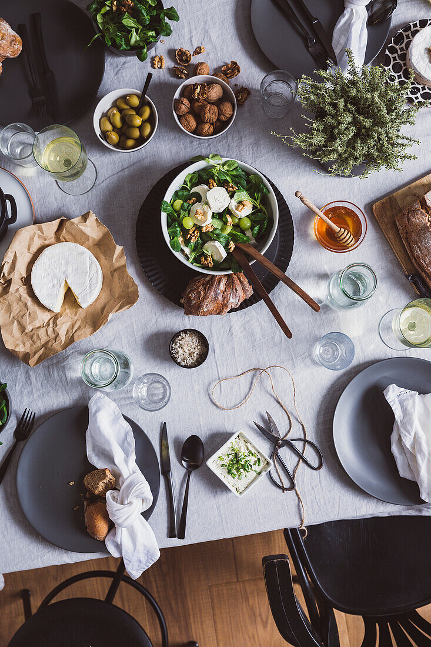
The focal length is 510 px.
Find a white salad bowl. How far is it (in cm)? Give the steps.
Location: (199, 167)
Endpoints: (161, 218), (277, 209)
Size in the image = sqrt((277 - 161)**2 + (218 - 209)**2) = 116 px
Physical size ~ 20.5 cm
Distance = focal length * physical size / size in the image = 510 * 20.5 / 116 = 90.1 cm
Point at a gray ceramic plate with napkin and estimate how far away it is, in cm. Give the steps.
Location: (66, 468)
Endpoints: (37, 530), (123, 416)
Size in the image = sqrt((123 - 37)**2 + (530 - 416)**2) = 143 px
Physical size ~ 26.1 cm
Distance = focal length * physical size / size in the image = 510 * 26.1 / 143 = 93.1 cm
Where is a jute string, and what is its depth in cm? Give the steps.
Location: (286, 412)
Endpoints: (250, 369), (306, 536)
Size in the image = sqrt((306 - 250)**2 + (536 - 369)**2) = 176 px
Physical size ~ 33.4 cm
Distance = focal length * physical size / size in the image = 510 * 33.4 / 176 = 96.8 cm
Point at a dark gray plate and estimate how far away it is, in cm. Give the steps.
Location: (376, 427)
Endpoints: (371, 493), (384, 360)
Size in the image = sqrt((384 - 371)**2 + (493 - 360)**2) = 134 px
Physical size ~ 25.2 cm
Distance = focal length * physical size / size in the image = 510 * 25.2 / 134 = 95.9 cm
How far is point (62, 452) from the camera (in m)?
0.937
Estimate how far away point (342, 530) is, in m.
1.140
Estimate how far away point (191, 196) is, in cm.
92.6
